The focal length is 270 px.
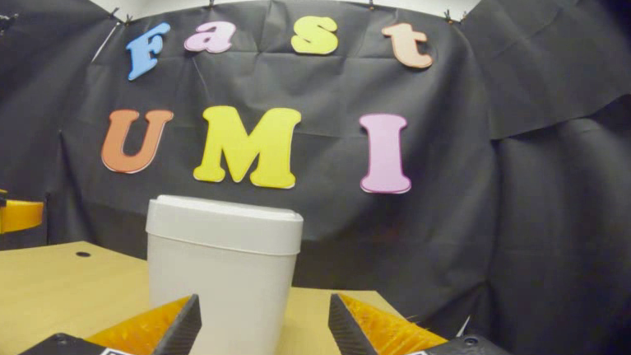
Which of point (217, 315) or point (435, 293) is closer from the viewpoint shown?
point (217, 315)

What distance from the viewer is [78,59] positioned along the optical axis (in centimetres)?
74.1

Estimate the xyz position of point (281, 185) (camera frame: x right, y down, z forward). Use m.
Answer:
(-0.108, 0.030, 0.842)

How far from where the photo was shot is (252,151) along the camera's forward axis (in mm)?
858

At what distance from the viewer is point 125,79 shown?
894mm

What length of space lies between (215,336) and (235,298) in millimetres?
75

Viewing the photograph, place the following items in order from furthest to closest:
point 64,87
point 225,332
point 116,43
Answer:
1. point 116,43
2. point 64,87
3. point 225,332

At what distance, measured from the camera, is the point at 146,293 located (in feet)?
1.585

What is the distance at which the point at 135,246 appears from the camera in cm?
76.0

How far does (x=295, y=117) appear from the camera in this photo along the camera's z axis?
2.891ft

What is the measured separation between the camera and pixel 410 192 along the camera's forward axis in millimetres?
819

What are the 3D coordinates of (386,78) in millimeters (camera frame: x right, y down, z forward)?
(280, -418, 907)

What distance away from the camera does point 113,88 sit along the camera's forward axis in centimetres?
88.1

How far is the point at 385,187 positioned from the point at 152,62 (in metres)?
1.132

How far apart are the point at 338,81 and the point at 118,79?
3.291 feet

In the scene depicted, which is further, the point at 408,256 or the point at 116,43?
the point at 116,43

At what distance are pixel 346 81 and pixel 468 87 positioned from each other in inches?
20.13

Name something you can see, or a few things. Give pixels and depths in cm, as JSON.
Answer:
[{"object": "white plastic desktop garbage bin", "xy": [222, 283], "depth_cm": 26.3}]
